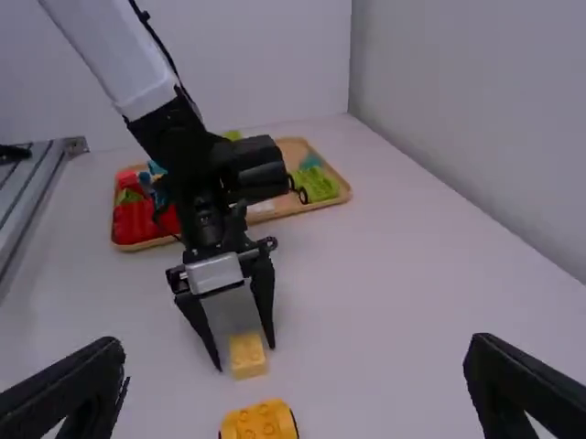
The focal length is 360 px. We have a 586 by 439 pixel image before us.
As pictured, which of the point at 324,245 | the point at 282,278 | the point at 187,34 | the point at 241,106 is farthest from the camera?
the point at 241,106

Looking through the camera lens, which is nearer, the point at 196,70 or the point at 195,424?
the point at 195,424

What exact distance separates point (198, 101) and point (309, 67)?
26.8 centimetres

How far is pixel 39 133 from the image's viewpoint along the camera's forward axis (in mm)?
745

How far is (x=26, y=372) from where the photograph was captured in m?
0.351

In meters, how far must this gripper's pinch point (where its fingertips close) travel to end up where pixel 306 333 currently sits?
0.295

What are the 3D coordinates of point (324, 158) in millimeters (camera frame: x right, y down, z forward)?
(61, -130, 719)

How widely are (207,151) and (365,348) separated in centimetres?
24.7

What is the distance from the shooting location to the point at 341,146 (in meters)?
0.761

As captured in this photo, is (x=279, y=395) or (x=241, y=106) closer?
(x=279, y=395)

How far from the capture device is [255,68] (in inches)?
31.62

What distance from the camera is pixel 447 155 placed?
64.0 cm

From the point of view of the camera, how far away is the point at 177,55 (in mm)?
741

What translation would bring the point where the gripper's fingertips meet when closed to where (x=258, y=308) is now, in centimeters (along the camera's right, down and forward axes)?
(-3.6, 4.9, 26.2)

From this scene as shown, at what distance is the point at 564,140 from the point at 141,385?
54.8 centimetres

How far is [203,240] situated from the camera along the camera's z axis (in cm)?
33.4

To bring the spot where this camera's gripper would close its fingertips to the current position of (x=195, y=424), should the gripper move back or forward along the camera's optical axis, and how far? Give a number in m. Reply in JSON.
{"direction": "forward", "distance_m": 0.210}

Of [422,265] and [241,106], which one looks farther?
[241,106]

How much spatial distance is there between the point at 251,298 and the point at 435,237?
0.888 ft

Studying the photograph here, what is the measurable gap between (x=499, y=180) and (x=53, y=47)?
2.692 ft

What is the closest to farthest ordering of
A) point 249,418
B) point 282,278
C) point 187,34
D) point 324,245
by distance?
point 249,418, point 282,278, point 324,245, point 187,34

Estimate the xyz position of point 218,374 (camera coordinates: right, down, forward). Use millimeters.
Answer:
(-73, 145, 344)

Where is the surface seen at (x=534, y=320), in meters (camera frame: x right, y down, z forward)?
(0.258, 0.104, 0.382)

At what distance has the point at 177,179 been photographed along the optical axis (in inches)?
13.29

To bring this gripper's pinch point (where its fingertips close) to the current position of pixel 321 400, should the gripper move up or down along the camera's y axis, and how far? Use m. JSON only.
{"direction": "down", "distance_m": 0.123}

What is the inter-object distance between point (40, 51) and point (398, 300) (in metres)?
0.769

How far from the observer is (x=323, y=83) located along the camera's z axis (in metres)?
0.871
